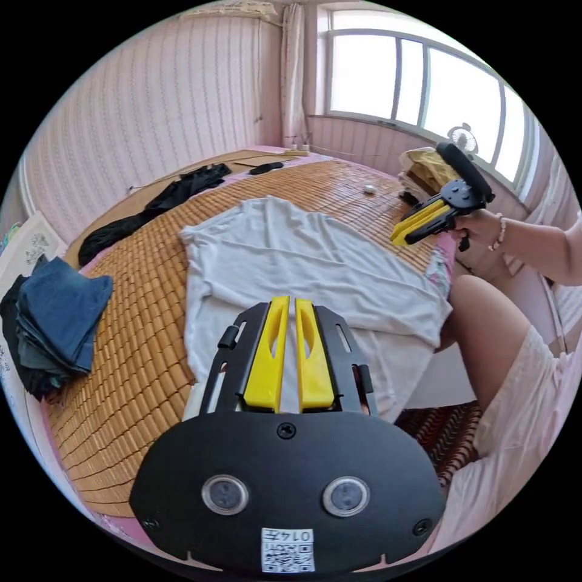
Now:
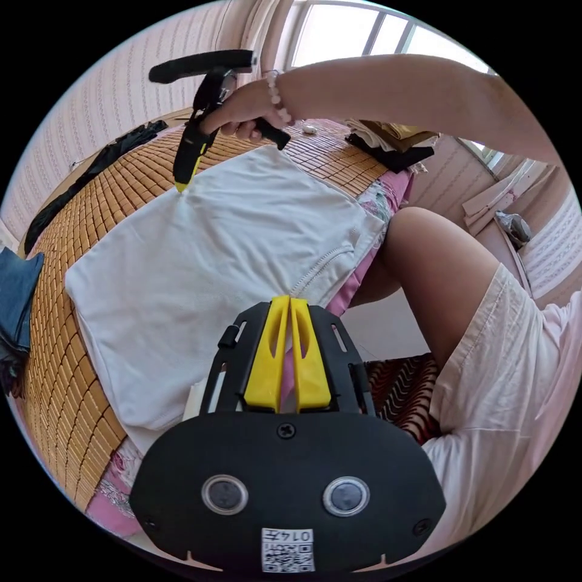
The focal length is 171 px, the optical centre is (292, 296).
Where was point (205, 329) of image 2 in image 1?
hidden
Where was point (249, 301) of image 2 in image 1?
[370, 372]
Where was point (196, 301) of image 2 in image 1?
hidden
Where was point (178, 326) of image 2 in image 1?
hidden
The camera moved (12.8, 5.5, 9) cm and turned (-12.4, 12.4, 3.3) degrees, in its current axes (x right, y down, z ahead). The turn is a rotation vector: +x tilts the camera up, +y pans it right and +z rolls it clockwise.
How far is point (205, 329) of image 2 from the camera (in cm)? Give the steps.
Match in image 1: hidden, so can't triangulate
Depth by eye ≈ 18.3 cm
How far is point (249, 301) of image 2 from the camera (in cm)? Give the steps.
Match in image 1: (370, 372)
Lens distortion: too large to triangulate
Depth by eye ≈ 20.3 cm
